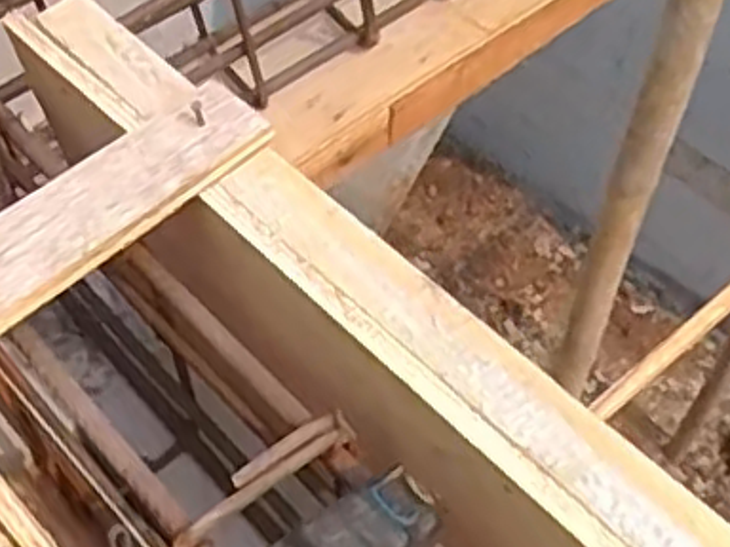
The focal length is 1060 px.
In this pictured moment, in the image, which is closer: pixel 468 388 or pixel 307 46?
pixel 468 388

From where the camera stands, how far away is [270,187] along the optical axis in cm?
53.8

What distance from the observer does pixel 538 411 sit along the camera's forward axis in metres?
0.466

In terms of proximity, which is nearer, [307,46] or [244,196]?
[244,196]

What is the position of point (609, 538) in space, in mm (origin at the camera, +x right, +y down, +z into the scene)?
(97, 106, 437)

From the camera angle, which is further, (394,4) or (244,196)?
(394,4)

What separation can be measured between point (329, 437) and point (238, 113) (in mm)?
178

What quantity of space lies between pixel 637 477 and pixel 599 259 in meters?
1.393

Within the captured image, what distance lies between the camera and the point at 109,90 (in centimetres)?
58.6

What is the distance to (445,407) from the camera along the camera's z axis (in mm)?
467

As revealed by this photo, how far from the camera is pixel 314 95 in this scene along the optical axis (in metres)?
0.978

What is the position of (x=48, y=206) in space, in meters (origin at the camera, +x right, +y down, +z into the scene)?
(-0.157, -0.034, 0.515)

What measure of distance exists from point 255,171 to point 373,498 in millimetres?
179

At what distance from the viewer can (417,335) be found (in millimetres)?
489

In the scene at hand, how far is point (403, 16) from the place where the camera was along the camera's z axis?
1.026 metres

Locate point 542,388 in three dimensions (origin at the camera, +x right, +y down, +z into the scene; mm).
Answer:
(77, 50, 474)

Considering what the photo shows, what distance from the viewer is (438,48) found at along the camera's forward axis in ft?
3.334

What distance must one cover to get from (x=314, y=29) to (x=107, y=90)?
0.461 metres

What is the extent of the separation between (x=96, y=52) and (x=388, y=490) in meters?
0.308

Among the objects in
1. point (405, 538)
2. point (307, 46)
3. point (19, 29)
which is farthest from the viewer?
point (307, 46)

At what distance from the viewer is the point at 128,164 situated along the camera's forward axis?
1.743 feet

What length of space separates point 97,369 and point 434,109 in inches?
16.19

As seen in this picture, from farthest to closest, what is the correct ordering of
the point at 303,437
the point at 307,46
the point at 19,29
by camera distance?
the point at 307,46
the point at 19,29
the point at 303,437
